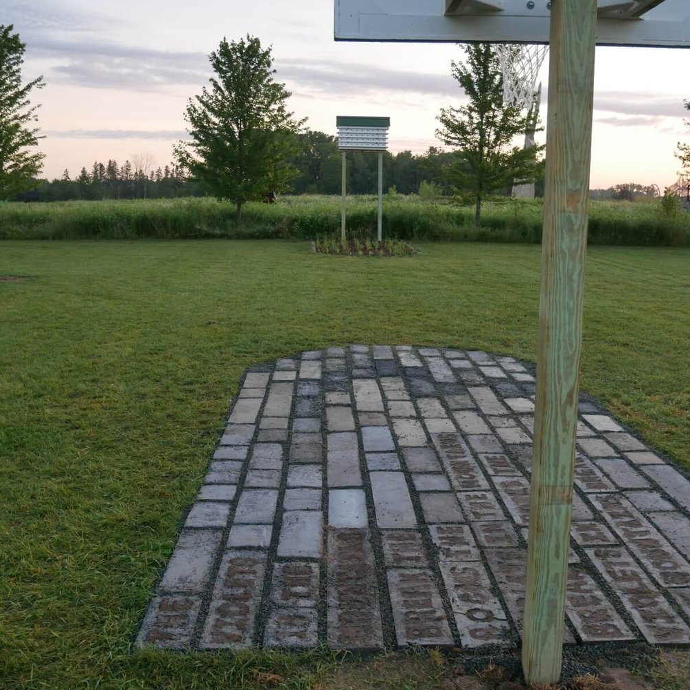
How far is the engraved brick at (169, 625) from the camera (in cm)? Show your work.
Endpoints: (137, 643), (200, 597)
Actual span ≈ 25.0 cm
Apparent span = √((200 − 137)² + (643 − 597)²) = 78 px
Focal length ≈ 730 px
Distance from the camera = focal length × actual span ÷ apparent span = 730 × 25.0 ÷ 78 = 234.0 cm
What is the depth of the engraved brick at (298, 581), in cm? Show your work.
Endpoints: (271, 584), (319, 584)
Actual span ≈ 17.0 cm
Apparent span = 319 − 271 = 48 px
Distance from the camera = focal length × actual span ÷ apparent span = 730 × 17.0 ÷ 48 = 258.5 cm
